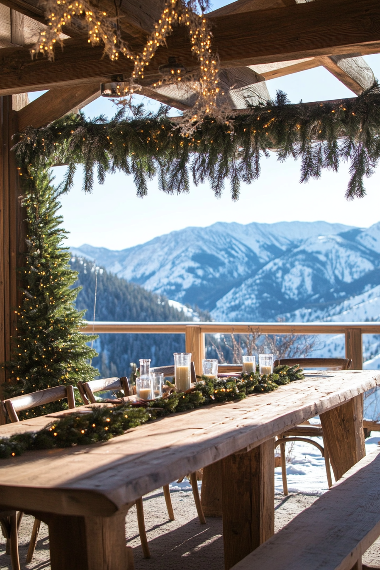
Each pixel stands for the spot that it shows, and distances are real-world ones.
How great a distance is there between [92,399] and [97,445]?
960mm

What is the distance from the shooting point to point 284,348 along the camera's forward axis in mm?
5422

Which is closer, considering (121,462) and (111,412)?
(121,462)

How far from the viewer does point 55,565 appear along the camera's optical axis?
161 cm

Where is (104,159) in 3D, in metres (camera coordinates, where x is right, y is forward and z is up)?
(-0.63, 4.24, 0.93)

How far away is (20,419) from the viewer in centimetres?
425

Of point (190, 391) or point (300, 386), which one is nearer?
point (190, 391)

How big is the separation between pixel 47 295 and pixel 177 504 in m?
1.94

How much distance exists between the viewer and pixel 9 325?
4.64 meters

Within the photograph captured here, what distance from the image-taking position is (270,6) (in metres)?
3.94

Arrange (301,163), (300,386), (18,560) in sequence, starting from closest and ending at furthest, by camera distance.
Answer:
(18,560) < (300,386) < (301,163)

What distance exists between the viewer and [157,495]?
12.1 ft

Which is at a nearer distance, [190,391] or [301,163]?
[190,391]

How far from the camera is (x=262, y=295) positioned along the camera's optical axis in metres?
16.2

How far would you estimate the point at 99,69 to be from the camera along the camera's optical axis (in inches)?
129

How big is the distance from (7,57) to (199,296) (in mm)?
13281

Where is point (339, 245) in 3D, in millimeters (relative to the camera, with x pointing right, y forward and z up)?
(4422, 16953, 1164)

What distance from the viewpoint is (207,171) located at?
4.09 metres

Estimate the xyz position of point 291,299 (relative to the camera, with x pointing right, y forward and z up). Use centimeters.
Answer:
(285, 1612, -40)

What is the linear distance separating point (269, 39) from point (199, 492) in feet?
9.22

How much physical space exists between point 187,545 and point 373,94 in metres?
2.78

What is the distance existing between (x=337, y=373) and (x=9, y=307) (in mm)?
2686

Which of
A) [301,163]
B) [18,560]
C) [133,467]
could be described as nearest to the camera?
[133,467]
